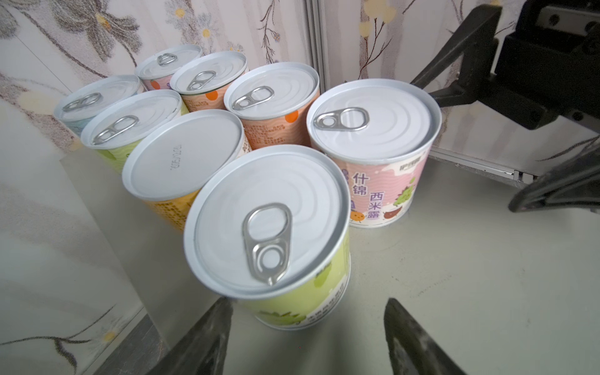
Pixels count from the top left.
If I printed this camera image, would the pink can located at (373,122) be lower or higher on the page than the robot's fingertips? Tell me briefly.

The pink can located at (373,122) is higher in the camera image.

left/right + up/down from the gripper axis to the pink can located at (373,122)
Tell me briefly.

Shift 0.041 m right and 0.063 m up.

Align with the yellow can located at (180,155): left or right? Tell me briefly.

Confirmed: left.

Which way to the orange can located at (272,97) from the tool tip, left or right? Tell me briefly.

It's left for the orange can located at (272,97).

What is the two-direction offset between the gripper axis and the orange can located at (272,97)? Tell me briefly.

Move the gripper 0.024 m left and 0.073 m up.

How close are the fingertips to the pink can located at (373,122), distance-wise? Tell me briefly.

It measures 0.098 m.

